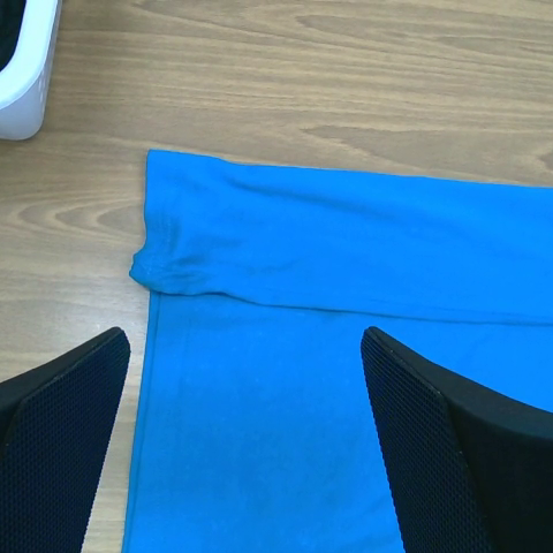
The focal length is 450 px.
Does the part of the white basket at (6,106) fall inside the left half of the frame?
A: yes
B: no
A
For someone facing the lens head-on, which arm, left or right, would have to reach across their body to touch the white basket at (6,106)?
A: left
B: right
A
